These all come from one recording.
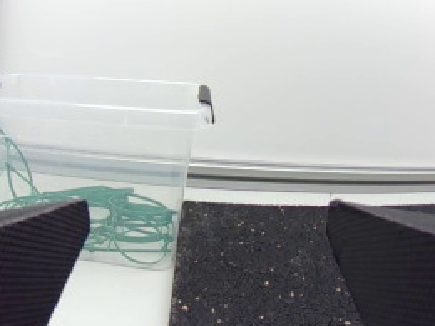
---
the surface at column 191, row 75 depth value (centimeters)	60.2
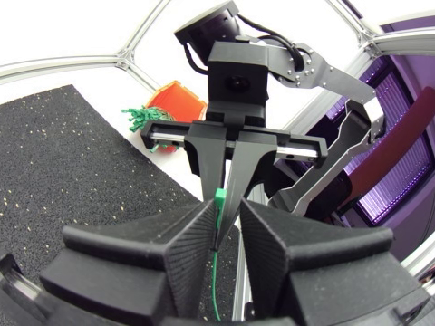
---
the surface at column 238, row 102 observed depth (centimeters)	16.0
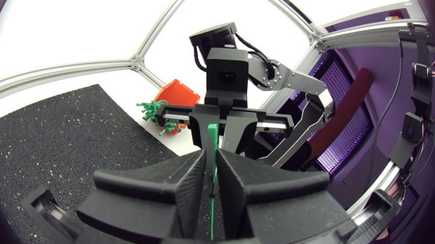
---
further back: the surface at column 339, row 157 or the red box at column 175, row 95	surface at column 339, row 157
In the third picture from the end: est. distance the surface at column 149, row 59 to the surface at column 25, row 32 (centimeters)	22.7
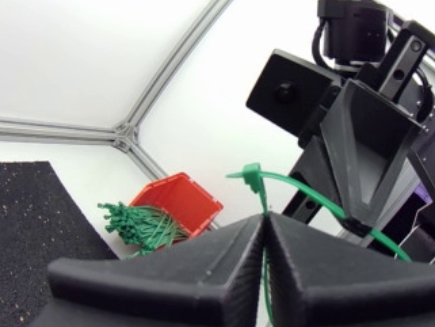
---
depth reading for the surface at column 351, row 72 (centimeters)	22.8
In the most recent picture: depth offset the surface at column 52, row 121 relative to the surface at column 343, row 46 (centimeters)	50.2
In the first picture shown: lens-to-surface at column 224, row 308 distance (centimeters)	32.2
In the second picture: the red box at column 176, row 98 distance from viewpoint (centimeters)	65.4
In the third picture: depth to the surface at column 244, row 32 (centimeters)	69.2
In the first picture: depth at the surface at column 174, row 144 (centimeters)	33.0
